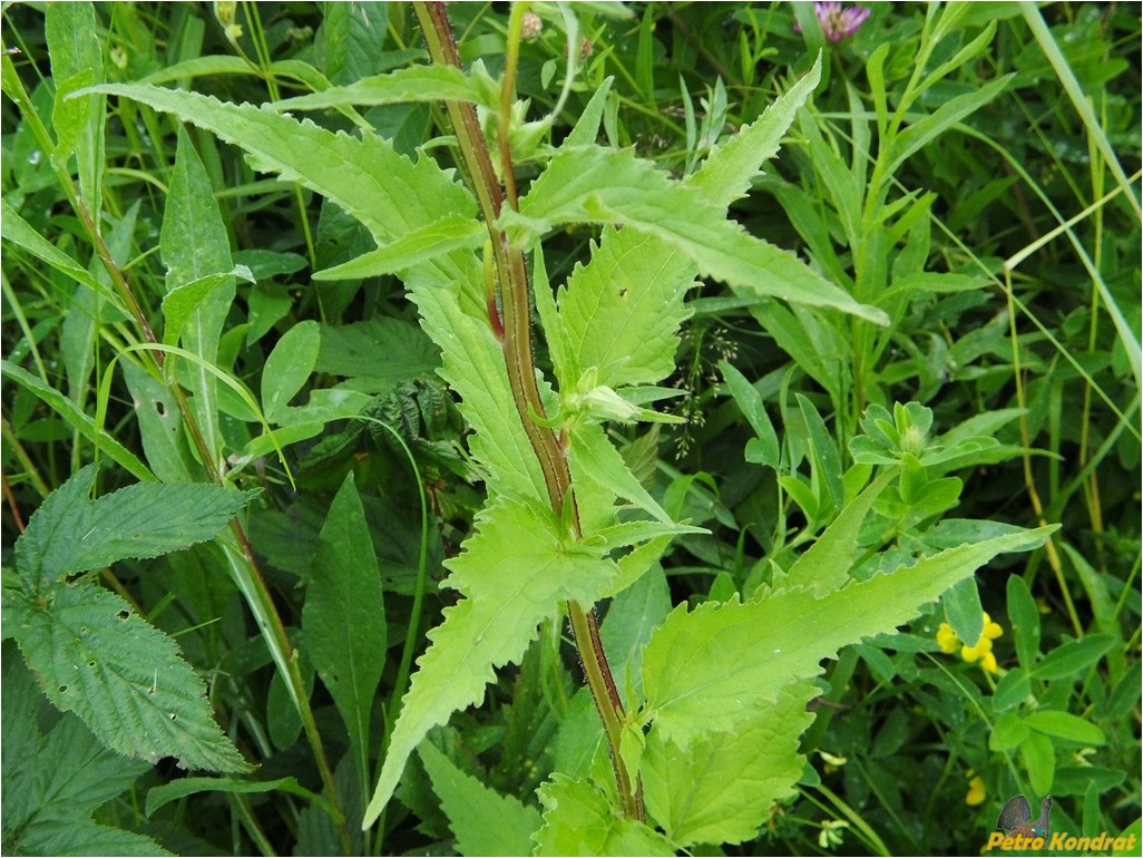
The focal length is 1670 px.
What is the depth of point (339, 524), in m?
0.49
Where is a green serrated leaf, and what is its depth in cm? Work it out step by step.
Pixel: (784, 637)
Edges: (647, 695), (1048, 527)
Size in pixels = sqrt((1048 - 647)**2 + (695 - 527)**2) = 435 px
True size ~ 10.0 cm
Distance from the camera = focal length * true size / size in pixels = 1670 * 10.0 / 435 = 38.4 cm
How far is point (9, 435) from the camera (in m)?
0.50
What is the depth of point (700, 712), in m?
0.39
